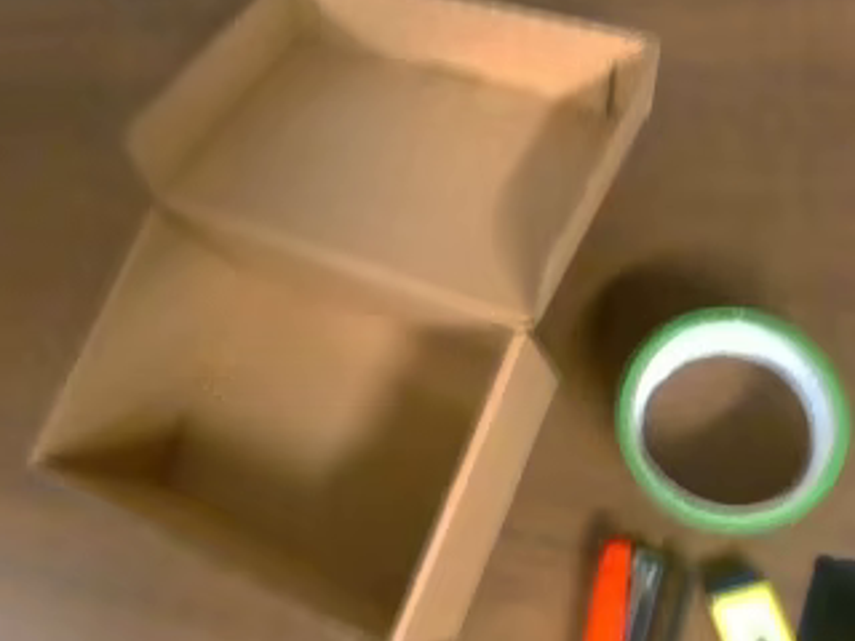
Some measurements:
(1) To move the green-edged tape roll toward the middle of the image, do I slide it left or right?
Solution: Left.
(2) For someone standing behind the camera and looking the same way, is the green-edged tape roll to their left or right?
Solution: Right.
